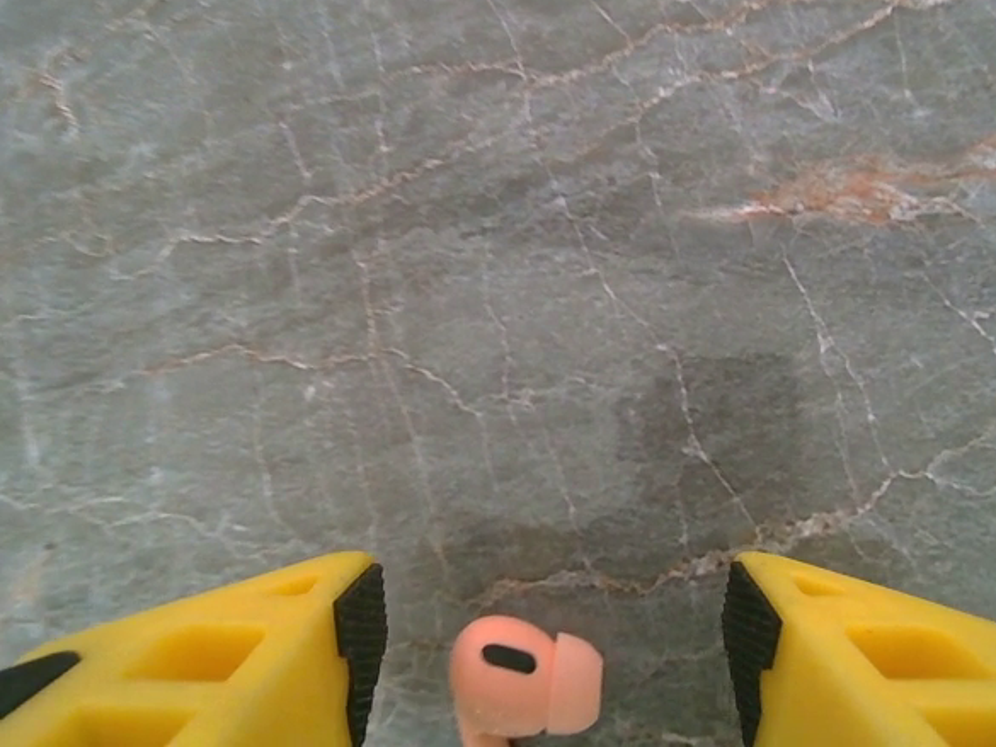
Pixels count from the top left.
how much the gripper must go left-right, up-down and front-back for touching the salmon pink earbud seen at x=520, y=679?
left by 0.005 m; down by 0.009 m; back by 0.008 m
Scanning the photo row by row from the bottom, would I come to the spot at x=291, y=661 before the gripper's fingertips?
yes
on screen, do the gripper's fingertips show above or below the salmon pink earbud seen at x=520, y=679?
above
